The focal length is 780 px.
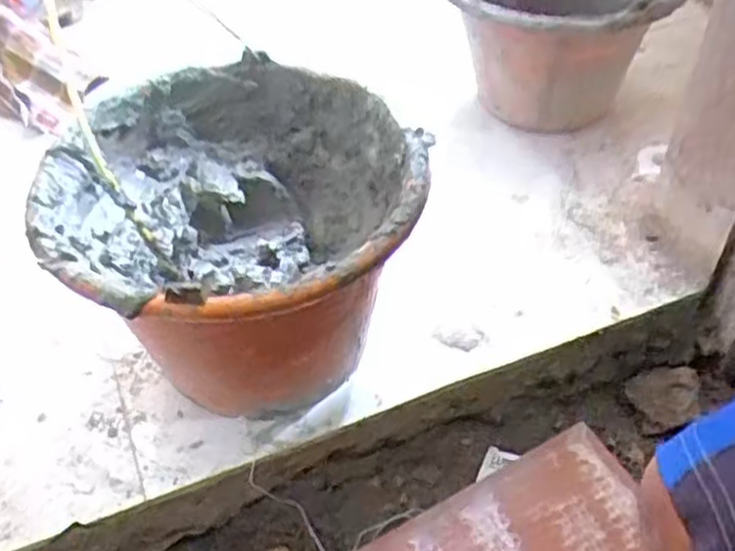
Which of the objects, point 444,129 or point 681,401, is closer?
point 681,401

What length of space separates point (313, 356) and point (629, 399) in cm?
32.2

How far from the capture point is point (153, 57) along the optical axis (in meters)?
0.931

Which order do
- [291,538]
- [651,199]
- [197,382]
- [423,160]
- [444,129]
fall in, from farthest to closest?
1. [444,129]
2. [651,199]
3. [291,538]
4. [197,382]
5. [423,160]

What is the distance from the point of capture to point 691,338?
72.4 cm

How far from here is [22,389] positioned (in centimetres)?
67.4

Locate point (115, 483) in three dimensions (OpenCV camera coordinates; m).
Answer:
(-0.198, 0.164, 0.612)

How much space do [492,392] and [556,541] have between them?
0.447 ft

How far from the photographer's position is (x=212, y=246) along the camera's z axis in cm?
65.2

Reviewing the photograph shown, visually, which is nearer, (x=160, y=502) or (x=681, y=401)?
(x=160, y=502)

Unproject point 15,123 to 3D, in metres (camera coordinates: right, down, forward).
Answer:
(-0.421, -0.181, 0.928)

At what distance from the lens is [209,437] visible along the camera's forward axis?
632mm

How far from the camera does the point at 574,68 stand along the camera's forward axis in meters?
0.789

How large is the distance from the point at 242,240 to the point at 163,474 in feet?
0.646

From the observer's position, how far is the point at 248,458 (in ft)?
2.026

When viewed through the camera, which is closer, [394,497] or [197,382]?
[197,382]

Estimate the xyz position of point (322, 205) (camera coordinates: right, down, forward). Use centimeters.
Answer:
(-3.9, -6.1, 67.2)

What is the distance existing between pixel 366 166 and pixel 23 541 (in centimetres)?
39.0

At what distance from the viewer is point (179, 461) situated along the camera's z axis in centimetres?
62.1

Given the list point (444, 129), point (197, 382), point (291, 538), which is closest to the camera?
point (197, 382)

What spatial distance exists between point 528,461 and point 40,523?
0.398 m

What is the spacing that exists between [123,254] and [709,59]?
0.470 meters

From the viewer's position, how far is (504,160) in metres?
1.009
